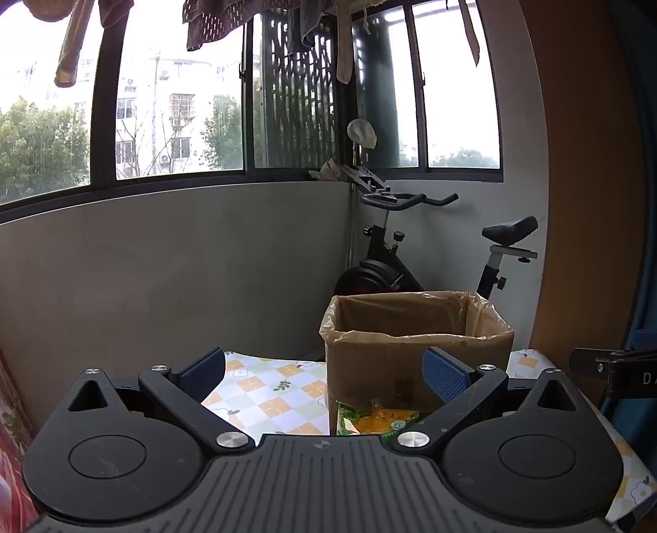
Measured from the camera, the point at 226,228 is 1.37 meters away.
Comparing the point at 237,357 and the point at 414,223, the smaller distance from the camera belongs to the point at 237,357.
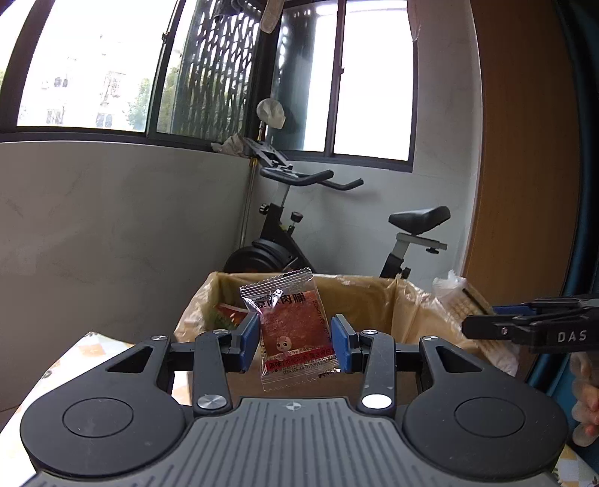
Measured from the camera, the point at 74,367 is 0.39 meters away.
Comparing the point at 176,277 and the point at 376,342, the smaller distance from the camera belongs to the point at 376,342.
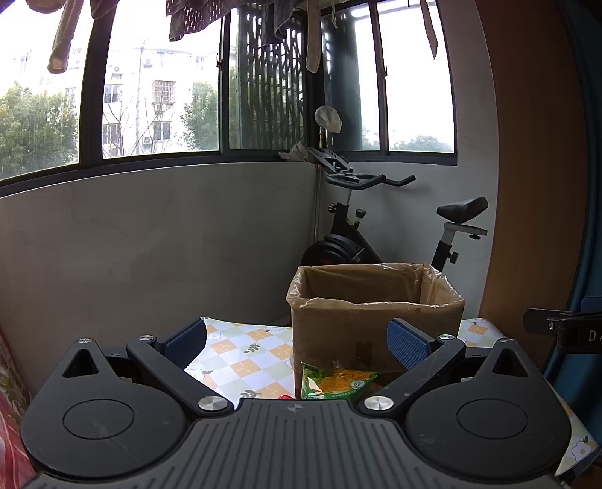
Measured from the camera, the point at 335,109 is 1.86 meters away.
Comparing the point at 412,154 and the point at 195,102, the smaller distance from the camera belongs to the point at 195,102.
